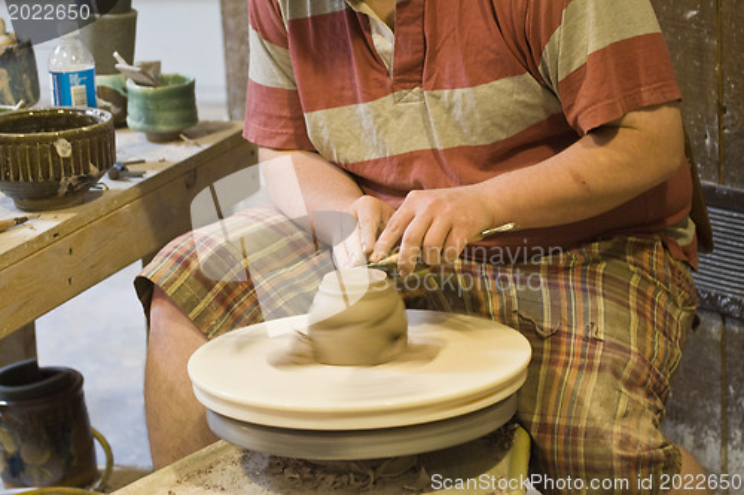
In this image, the depth of the potter's wheel is roughly 1.46 meters.
The z-distance from the camera to the pottery tool @ <473, 240> is 1.60 meters.
From where the picture was taken, the small ceramic cup @ <357, 318> is about 1.54 meters away.
The distance separating the plaid shorts @ <542, 298> and the small ceramic cup @ <357, 318> is roughly 0.25 meters.
The plastic water bottle appears at a camera distance of 2.16 meters.
